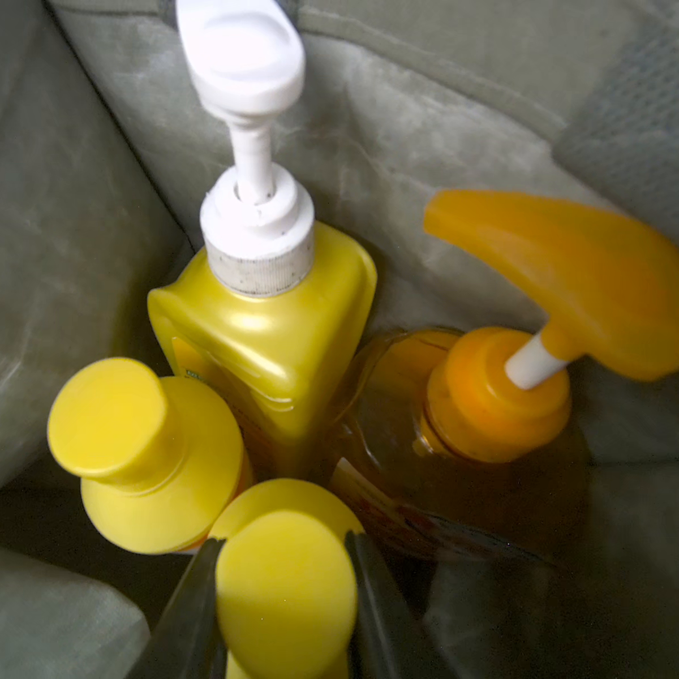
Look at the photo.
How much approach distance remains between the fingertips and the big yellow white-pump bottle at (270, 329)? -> 0.047 meters.
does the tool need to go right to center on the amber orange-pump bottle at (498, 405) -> yes
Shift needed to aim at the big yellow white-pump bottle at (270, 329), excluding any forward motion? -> Translate 0.005 meters left and 0.036 meters up.
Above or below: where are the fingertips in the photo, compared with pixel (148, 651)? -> The fingertips appear above pixel (148, 651) in the photo.
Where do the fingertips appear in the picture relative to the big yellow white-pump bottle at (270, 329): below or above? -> In the picture, the fingertips are below the big yellow white-pump bottle at (270, 329).
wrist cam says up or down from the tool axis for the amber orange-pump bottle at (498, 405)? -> Nudge it up.
